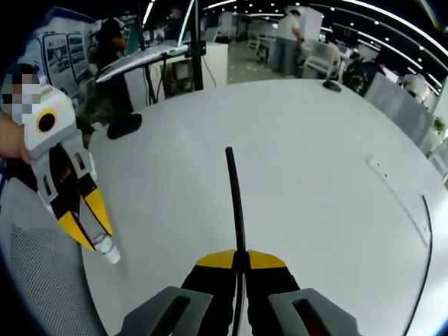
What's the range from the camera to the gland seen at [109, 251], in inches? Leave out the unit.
4.4
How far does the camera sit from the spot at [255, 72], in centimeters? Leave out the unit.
275.0
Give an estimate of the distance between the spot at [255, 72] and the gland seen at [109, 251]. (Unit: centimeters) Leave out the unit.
336.1
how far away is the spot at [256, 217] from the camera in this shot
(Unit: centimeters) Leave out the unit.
19.7
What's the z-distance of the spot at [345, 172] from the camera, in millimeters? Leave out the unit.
242
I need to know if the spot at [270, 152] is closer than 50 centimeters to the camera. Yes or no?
yes
